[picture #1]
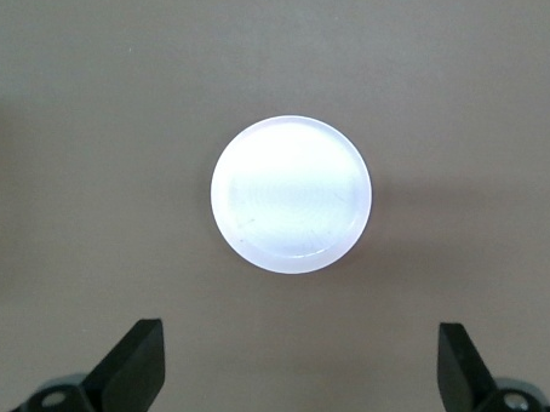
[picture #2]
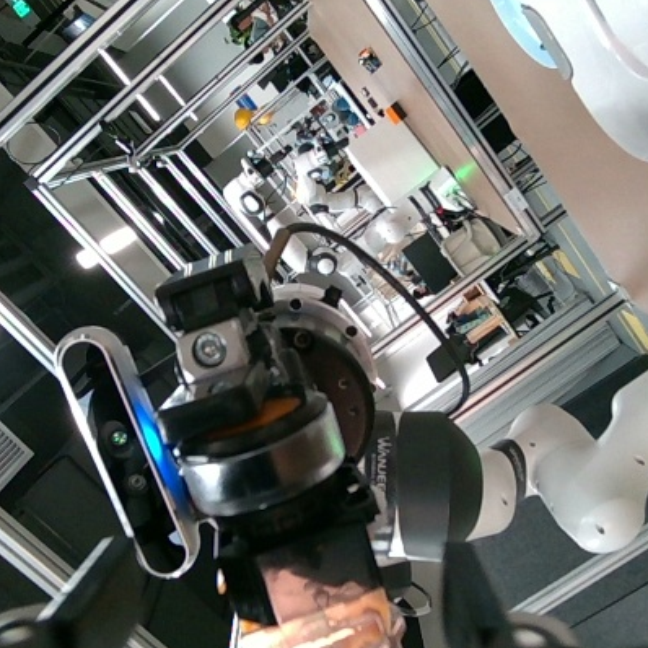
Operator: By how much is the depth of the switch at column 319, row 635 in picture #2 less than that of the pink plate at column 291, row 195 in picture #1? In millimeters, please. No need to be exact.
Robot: 305
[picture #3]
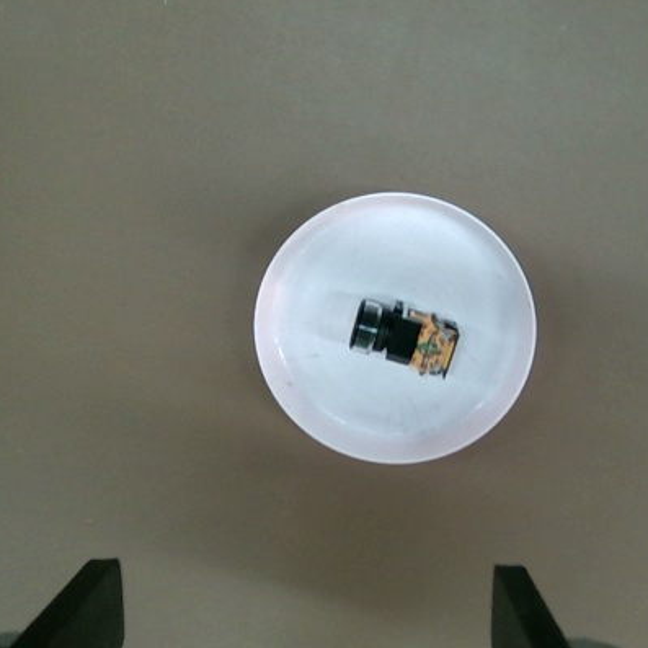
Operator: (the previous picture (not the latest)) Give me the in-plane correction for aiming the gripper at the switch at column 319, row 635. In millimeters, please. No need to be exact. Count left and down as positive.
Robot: (-5, 69)
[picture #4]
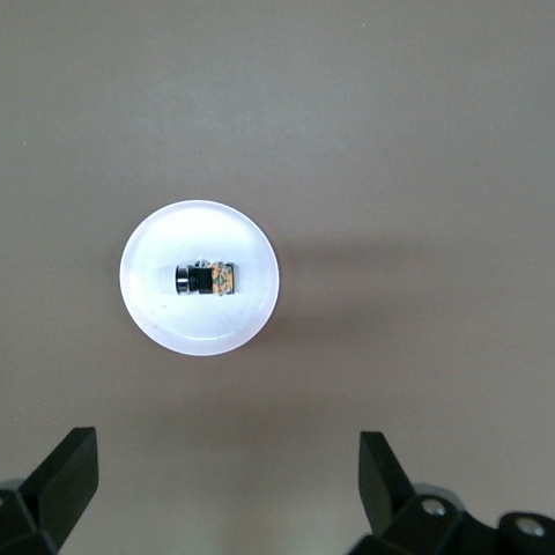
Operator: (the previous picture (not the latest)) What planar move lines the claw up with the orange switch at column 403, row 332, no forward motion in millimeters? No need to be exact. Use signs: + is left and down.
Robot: (-44, -43)
